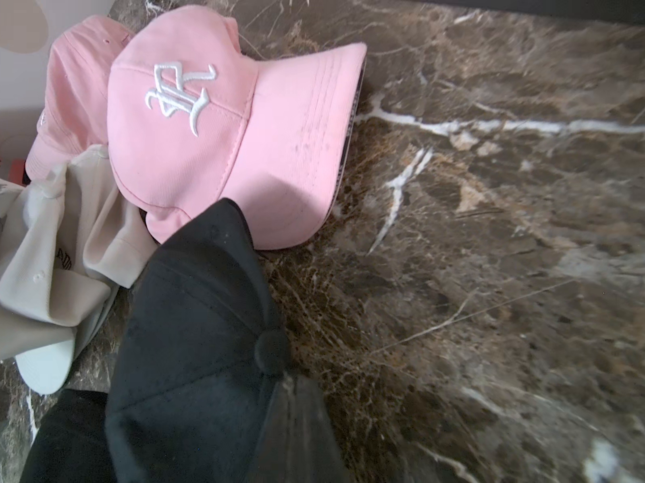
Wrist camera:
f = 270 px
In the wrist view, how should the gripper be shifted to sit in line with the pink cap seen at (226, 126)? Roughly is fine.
0.05 m to the left, 0.07 m up

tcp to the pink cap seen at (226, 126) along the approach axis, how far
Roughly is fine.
0.14 m

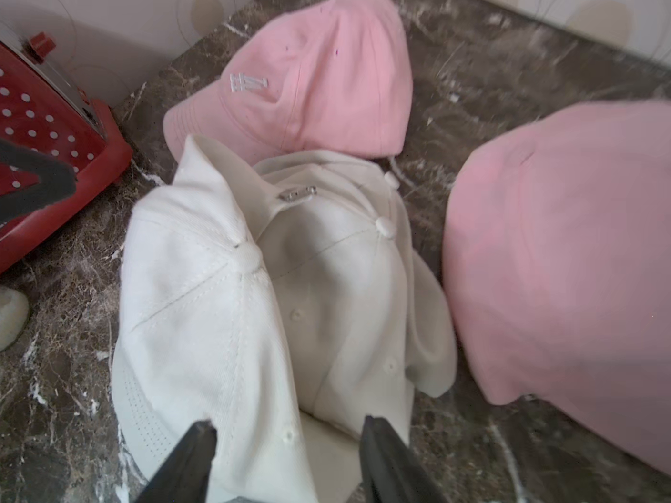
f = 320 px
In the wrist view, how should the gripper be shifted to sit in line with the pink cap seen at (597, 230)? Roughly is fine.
0.15 m to the right, 0.03 m up

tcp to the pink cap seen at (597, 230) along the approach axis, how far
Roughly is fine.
0.08 m

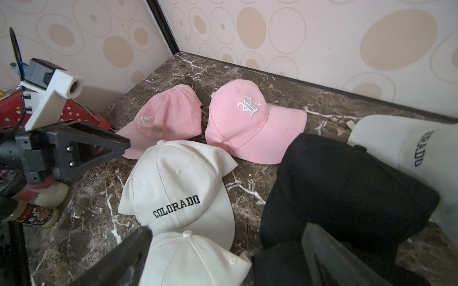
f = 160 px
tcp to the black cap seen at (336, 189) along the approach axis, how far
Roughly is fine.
0.10 m

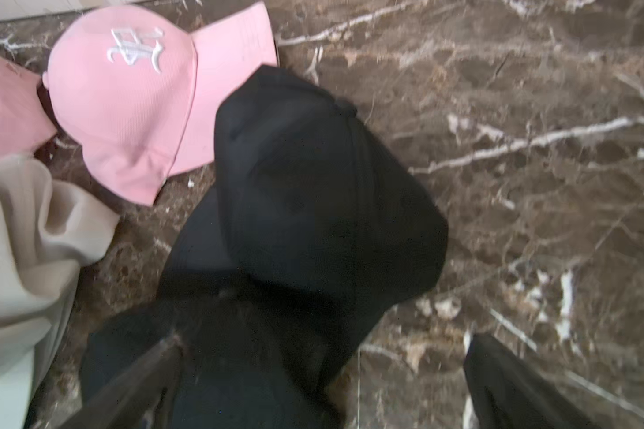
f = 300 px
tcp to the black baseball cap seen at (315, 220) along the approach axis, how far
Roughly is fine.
0.07 m

